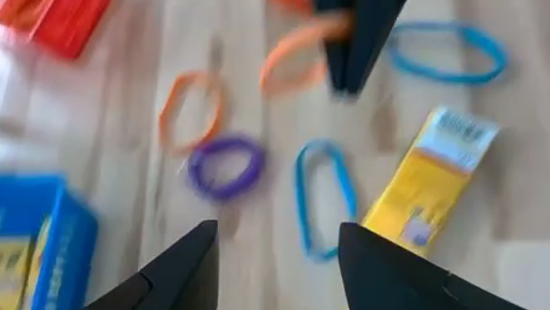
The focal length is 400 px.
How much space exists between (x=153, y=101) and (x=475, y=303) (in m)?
0.291

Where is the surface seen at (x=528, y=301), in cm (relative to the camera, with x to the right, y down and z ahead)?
(13.0, 7.6, 21.5)

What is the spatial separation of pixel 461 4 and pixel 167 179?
0.235m

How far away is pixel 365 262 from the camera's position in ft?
0.290

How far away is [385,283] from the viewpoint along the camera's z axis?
7.9 centimetres

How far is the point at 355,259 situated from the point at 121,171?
0.250m

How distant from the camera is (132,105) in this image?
322 mm

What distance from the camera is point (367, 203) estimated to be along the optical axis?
25.1cm

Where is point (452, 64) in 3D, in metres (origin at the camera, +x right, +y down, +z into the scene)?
(0.112, -0.058, 0.270)

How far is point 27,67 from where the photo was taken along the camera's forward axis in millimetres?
368

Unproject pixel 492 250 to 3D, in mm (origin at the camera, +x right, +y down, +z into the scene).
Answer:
(118, 53, 227)

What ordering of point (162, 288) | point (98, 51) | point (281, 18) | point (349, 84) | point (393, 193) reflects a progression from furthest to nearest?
point (98, 51) → point (281, 18) → point (393, 193) → point (349, 84) → point (162, 288)

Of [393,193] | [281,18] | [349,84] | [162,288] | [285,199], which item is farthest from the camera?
[281,18]

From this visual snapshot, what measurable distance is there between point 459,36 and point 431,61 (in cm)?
2.5

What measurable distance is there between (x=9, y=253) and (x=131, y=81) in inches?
6.44

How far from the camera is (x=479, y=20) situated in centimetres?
27.6

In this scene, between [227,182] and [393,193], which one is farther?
[227,182]

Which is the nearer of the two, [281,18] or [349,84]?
[349,84]

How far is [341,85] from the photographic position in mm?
171

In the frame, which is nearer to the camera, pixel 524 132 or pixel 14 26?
pixel 524 132

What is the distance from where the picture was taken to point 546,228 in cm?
22.5

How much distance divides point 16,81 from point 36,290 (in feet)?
0.770

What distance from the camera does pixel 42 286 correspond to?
0.729ft
